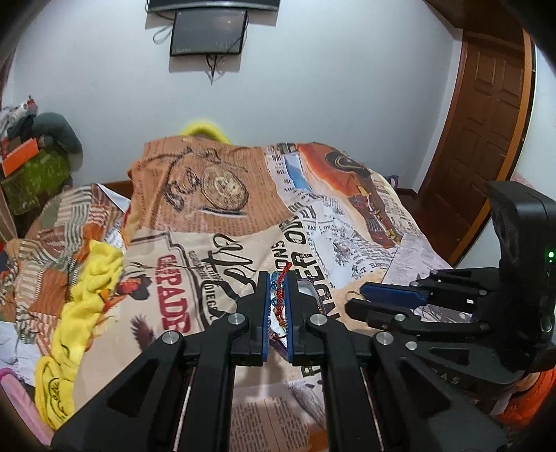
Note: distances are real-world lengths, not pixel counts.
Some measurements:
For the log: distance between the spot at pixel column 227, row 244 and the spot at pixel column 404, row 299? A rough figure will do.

35 cm

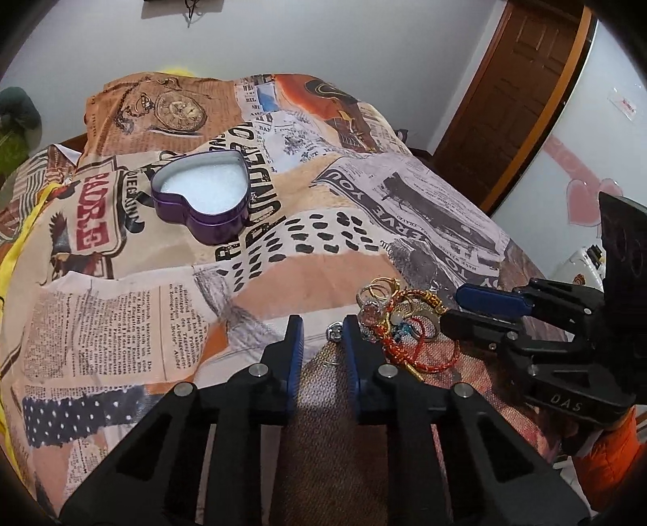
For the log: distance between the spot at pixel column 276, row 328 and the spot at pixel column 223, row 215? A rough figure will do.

11 cm

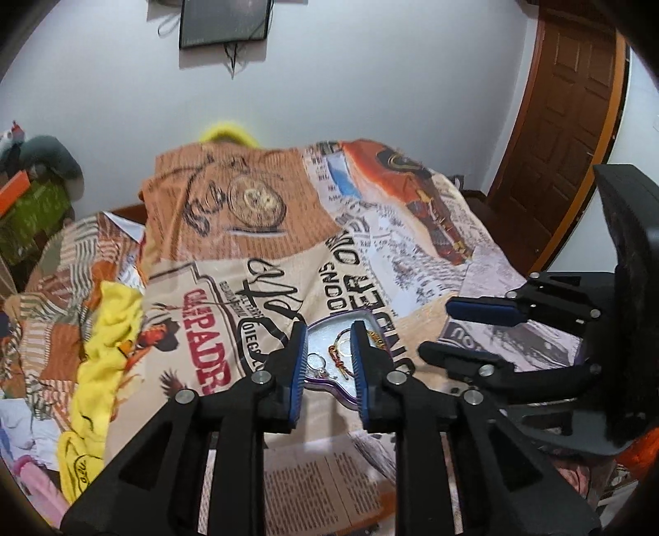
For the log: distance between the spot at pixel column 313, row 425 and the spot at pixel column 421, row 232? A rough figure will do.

37 cm

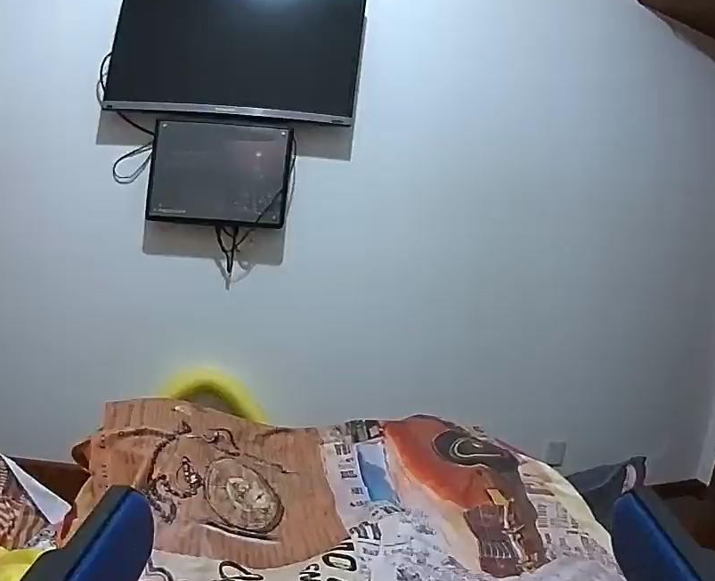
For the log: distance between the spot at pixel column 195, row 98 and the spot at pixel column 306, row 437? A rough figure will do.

97 cm

